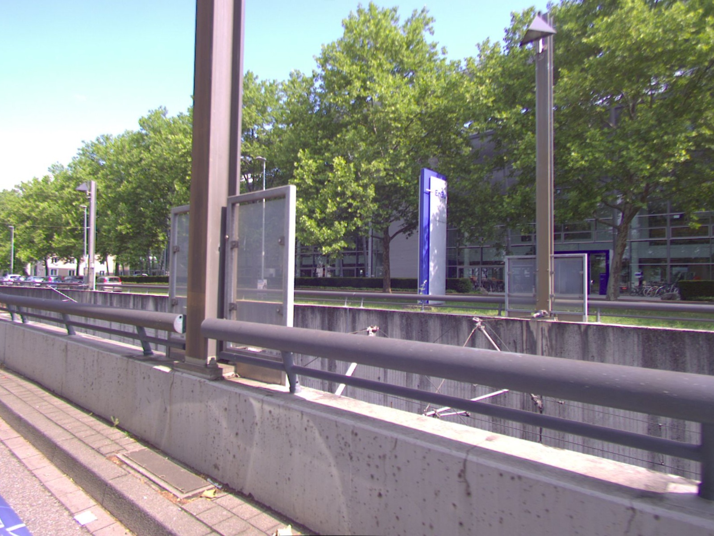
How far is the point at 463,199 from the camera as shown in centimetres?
2049

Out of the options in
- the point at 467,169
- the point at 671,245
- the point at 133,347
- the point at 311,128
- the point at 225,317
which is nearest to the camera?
the point at 311,128

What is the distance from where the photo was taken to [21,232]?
69.1 metres

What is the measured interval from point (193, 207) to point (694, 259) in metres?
45.1

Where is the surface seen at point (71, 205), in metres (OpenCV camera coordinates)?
(-35.76, -7.62, 53.78)

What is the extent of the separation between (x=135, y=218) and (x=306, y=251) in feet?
155

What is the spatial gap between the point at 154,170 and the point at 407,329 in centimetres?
3932

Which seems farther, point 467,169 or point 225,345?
point 467,169

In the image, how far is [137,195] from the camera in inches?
1705

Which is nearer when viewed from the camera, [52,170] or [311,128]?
[311,128]

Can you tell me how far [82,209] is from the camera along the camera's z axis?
53021 mm

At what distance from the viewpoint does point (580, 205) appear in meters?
19.0

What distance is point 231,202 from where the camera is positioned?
33424mm

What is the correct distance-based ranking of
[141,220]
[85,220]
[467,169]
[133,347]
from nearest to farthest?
1. [133,347]
2. [467,169]
3. [141,220]
4. [85,220]

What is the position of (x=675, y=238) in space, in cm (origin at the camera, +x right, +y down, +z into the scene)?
(2520, -229, 3675)

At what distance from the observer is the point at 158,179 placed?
42.4 meters

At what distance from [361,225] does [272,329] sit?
12290mm

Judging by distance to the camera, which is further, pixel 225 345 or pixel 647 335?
pixel 225 345

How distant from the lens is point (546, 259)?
41.9m

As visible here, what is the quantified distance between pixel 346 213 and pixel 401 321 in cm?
887

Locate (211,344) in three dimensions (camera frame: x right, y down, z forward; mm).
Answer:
(-5447, 2761, 16335)

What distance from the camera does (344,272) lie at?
2.62 m

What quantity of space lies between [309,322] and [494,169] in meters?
13.1
